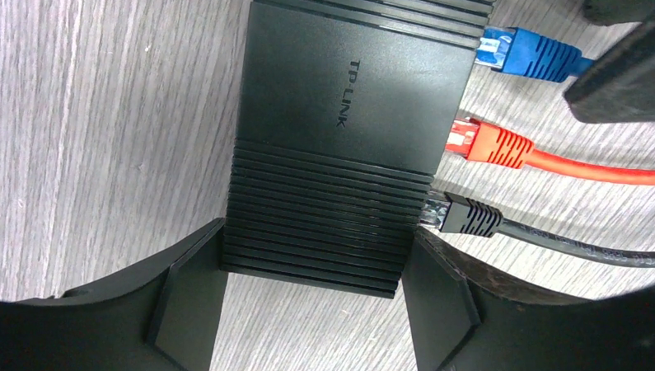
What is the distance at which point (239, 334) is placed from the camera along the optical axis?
176 mm

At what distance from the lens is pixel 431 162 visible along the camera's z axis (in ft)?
0.375

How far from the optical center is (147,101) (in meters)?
0.129

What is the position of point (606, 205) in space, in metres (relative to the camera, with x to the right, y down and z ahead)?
(0.120, 0.009, 0.154)

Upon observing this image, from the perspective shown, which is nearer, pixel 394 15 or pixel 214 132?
pixel 394 15

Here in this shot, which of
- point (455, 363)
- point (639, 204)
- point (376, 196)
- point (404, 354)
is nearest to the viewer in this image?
point (455, 363)

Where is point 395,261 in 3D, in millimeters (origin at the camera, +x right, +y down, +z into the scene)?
(24, 27, 127)

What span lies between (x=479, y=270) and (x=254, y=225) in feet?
0.229

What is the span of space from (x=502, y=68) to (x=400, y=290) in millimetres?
104

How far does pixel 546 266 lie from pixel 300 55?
0.147 meters

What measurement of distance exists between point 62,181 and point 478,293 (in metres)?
0.155

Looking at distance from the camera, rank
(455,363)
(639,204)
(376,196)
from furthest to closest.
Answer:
(639,204) → (376,196) → (455,363)

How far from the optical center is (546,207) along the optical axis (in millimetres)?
153

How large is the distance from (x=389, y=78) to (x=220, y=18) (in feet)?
0.203

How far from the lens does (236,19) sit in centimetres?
11.9

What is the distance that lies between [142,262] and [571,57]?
0.142 metres

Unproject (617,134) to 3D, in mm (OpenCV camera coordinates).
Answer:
(114, -20, 141)

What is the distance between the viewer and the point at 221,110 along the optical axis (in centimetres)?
13.1

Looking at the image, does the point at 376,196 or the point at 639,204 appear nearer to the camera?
the point at 376,196

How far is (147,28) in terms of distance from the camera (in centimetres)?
11.9

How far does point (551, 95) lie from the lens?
134mm

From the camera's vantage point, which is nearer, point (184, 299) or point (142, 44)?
point (184, 299)

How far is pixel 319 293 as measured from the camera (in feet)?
0.550
